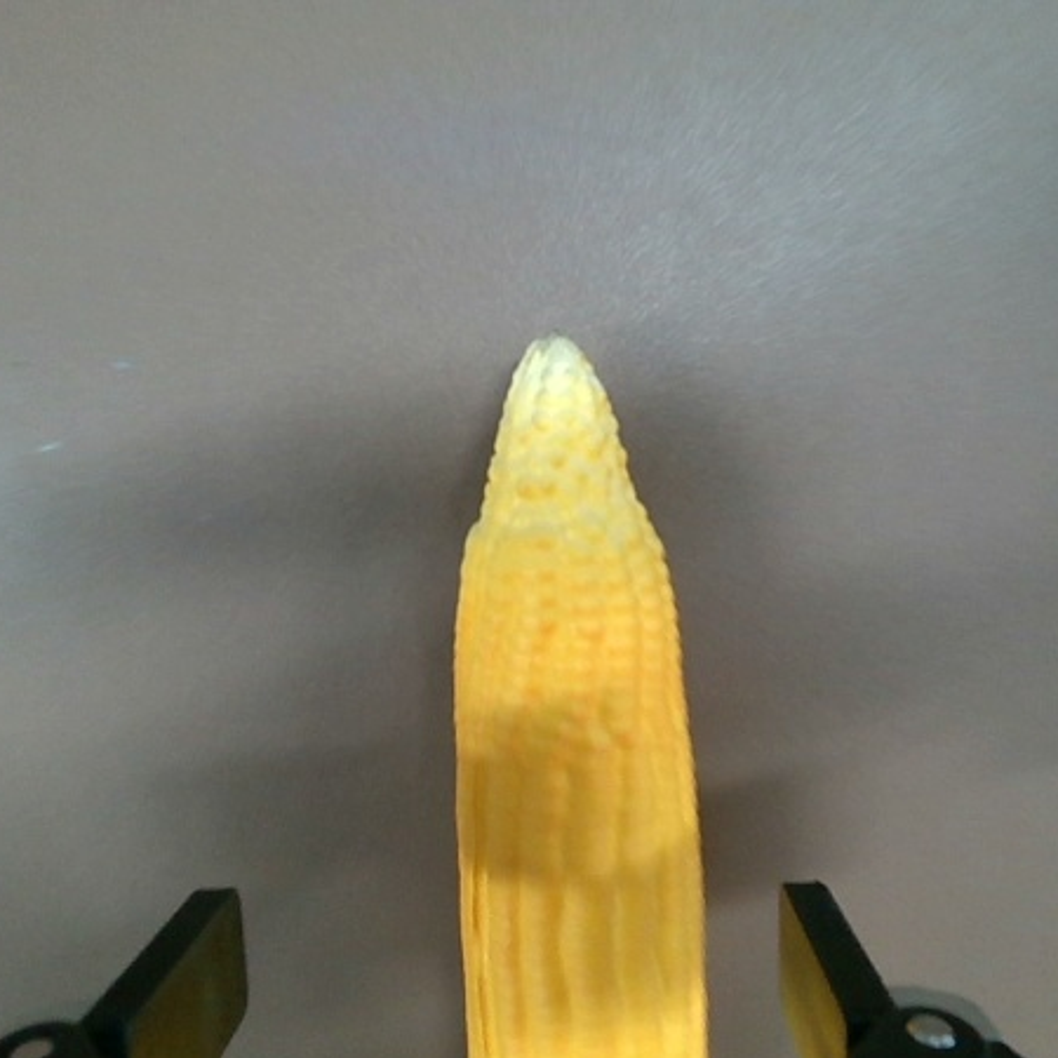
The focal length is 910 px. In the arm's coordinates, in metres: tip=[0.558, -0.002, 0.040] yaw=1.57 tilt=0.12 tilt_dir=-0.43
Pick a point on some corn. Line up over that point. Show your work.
Corn: pixel (581, 899)
Going straight down, the gripper lands at: (514, 899)
Offset right in the image: about 0.013 m
Offset up in the image: about 0.006 m
Image right, in the arm's axes = (cos(yaw), sin(yaw)) = (cos(1.57), sin(1.57)) = (0.001, 1.000)
Image up, in the arm's axes = (-sin(yaw), cos(yaw)) = (-1.000, 0.001)
Move = offset right * image right + offset up * image up = 0.013 * (0.001, 1.000) + 0.006 * (-1.000, 0.001) = (-0.006, 0.013) m
Goal = tip + move = (0.558, -0.002) + (-0.006, 0.013) = (0.552, 0.011) m
Length of the move = sqrt((-0.006)^2 + 0.013^2) = 0.014 m
Already lined up (within 0.02 m)? 0.014 < 0.02, so yes
